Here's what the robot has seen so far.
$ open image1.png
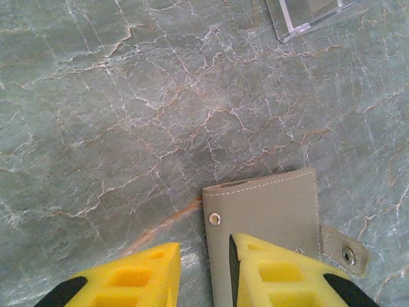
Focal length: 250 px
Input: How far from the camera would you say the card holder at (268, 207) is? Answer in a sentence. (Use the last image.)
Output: In camera coordinates, the card holder at (268, 207) has a depth of 14.6 centimeters.
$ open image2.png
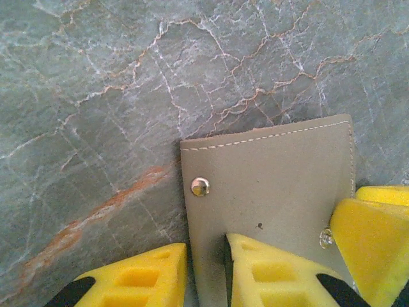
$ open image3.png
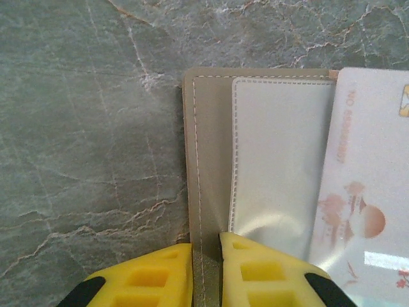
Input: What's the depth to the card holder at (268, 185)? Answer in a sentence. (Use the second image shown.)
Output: The distance from the camera to the card holder at (268, 185) comes out to 9.7 centimeters.
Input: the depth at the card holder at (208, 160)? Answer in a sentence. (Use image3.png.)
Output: The card holder at (208, 160) is at a depth of 9.2 centimeters.
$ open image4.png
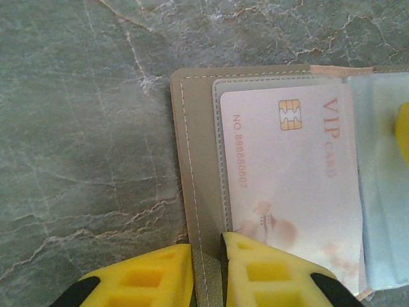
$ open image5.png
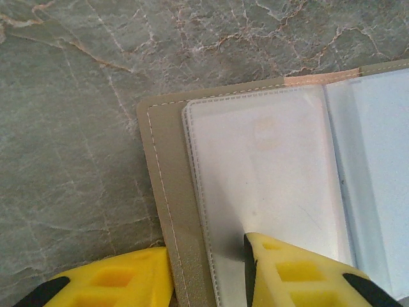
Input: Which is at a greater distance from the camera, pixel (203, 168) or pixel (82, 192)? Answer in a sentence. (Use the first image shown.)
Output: Measured from the camera, the farther of pixel (203, 168) and pixel (82, 192) is pixel (203, 168).
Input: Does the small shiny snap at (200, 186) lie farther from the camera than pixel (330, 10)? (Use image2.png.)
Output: no
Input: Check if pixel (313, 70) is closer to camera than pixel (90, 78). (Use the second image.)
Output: no
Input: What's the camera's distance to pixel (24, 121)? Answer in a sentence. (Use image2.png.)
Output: The range from the camera to pixel (24, 121) is 7.0 centimeters.
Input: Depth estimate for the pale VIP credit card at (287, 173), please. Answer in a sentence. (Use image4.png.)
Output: The distance between the lens and the pale VIP credit card at (287, 173) is 9.8 centimeters.
